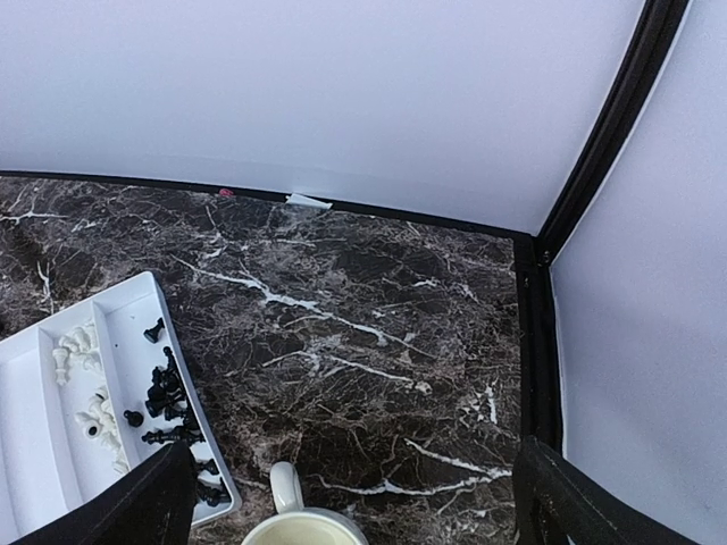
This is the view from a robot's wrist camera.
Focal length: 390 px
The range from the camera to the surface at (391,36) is 34.2 cm.
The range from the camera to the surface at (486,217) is 50.9 cm.
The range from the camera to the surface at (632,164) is 33.0 cm.
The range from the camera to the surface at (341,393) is 35.8 cm.
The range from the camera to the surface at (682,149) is 24.5 cm.
